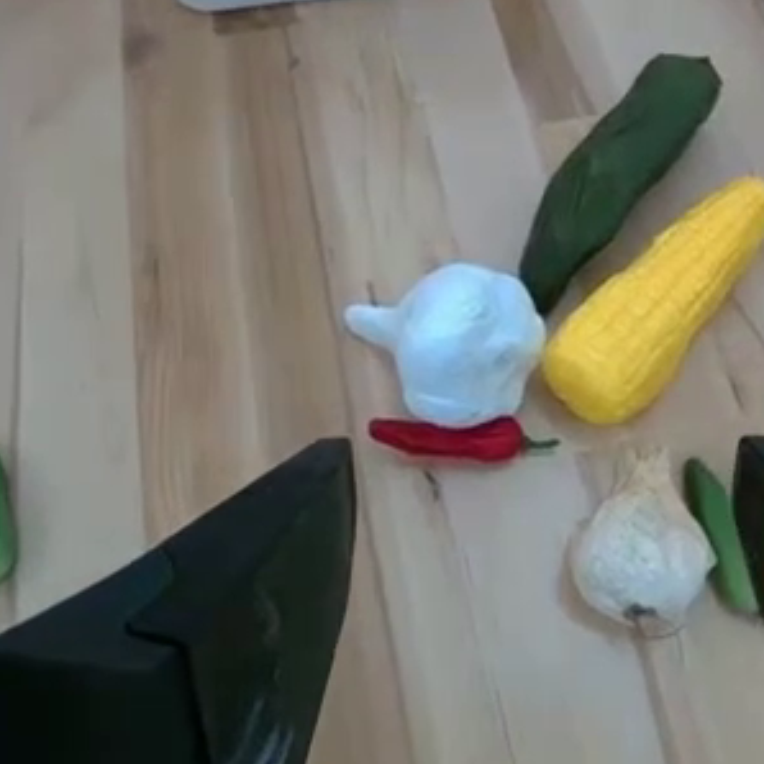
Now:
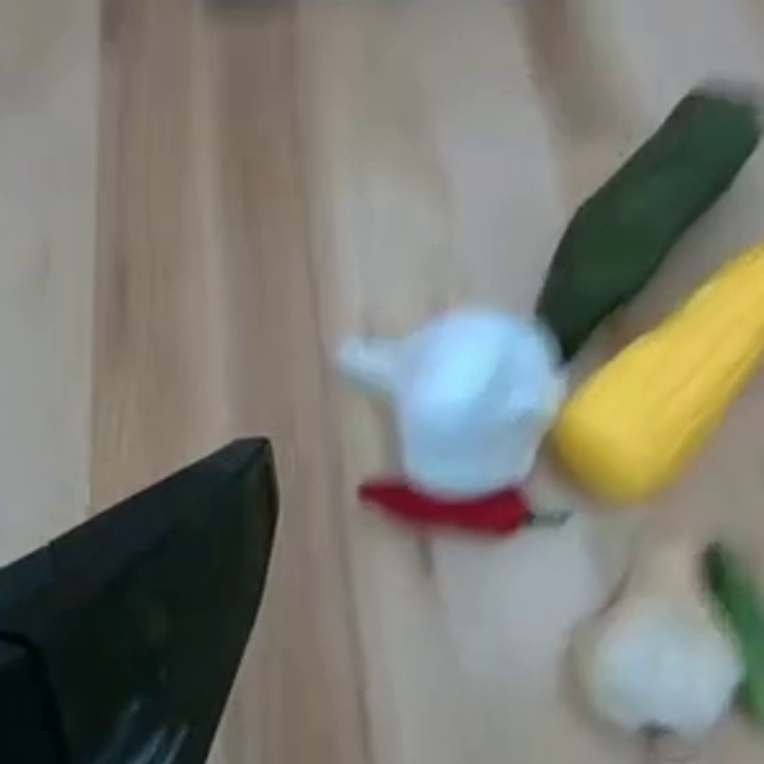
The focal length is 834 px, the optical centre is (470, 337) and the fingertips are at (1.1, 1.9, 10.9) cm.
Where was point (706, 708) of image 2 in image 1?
[683, 590]
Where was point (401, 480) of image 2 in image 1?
[406, 420]
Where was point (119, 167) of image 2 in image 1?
[146, 175]
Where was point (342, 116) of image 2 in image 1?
[338, 111]
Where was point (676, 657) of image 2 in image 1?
[655, 548]
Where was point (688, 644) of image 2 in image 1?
[664, 536]
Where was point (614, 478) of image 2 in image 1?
[592, 405]
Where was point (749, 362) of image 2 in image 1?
[708, 294]
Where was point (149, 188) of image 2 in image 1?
[173, 189]
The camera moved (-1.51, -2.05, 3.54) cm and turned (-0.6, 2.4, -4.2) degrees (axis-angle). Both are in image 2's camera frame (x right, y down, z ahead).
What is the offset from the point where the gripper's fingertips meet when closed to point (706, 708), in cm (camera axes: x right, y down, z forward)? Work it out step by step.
In image 1: (683, 590)
Lens distortion: small
With the camera's turn undone = (683, 590) rotated by (0.6, -2.4, 4.2) degrees = (627, 592)
Disparity in y = 592 - 708 = -116 px
Pixels from centre = 592 - 337 = 255 px
Depth = (focal length × move down - pixels from centre × move ahead) / disparity = (834 × (-2.05) - 255 × 3.54) / (-116) = (-1709.7 - 902.7) / (-116) = -2612.4 / (-116) = 22.5 cm
Right of the camera = (x - centre x) × depth / focal length = (706 - 470) × 22.5 / 834 = 6.4 cm
Down from the camera = (y - centre y) × depth / focal length = (708 - 337) × 22.5 / 834 = 10.0 cm
Offset = (right, down, depth) - fingertips = (6.4, 10.0, 22.5) - (1.1, 1.9, 10.9) = (5.3, 8.1, 11.6) cm
Between the fingers? no
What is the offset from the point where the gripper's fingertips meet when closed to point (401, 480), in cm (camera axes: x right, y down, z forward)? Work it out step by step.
In image 1: (406, 420)
Lens distortion: small
With the camera's turn undone = (406, 420) rotated by (0.6, -2.4, 4.2) degrees = (365, 405)
Disparity in y = 405 - 480 = -75 px
Pixels from centre = 405 - 337 = 68 px
Depth = (focal length × move down - pixels from centre × move ahead) / disparity = (834 × (-2.05) - 68 × 3.54) / (-75) = (-1709.7 - 240.72) / (-75) = -1950.42 / (-75) = 26.0 cm
Right of the camera = (x - centre x) × depth / focal length = (401 - 470) × 26.0 / 834 = -2.2 cm
Down from the camera = (y - centre y) × depth / focal length = (480 - 337) × 26.0 / 834 = 4.5 cm
Offset = (right, down, depth) - fingertips = (-2.2, 4.5, 26.0) - (1.1, 1.9, 10.9) = (-3.3, 2.6, 15.1) cm
Between the fingers? no
